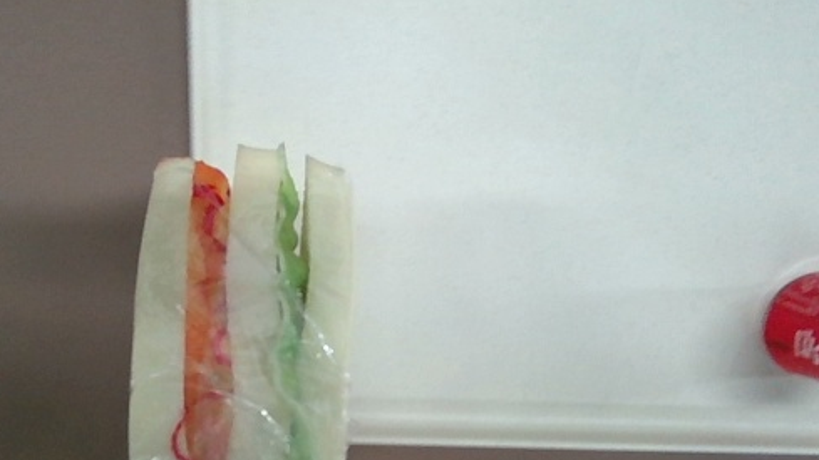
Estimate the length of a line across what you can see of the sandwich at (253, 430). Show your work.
True span: about 4.1 cm
Edges: (128, 425), (345, 434)
Span in the image = sqrt((345 - 128)^2 + (434 - 425)^2) = 217 px
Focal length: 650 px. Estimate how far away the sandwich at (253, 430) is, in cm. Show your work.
Distance = focal length * true span / span in the image = 650 * 4.1 / 217 = 12.3 cm
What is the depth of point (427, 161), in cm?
28.7
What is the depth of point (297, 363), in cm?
12.8
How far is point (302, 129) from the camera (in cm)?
28.4
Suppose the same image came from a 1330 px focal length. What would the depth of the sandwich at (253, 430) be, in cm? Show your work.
Distance = focal length * true span / span in the image = 1330 * 4.1 / 217 = 25.1 cm
